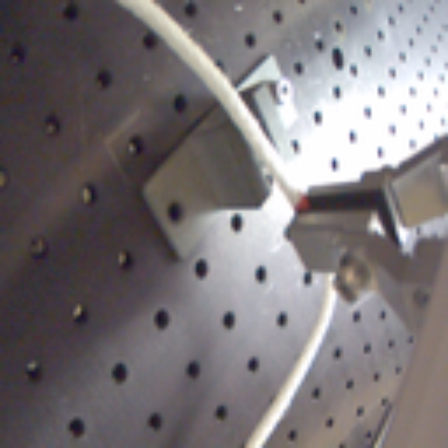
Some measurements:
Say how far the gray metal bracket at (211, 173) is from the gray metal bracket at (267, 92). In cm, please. about 3.5 centimetres
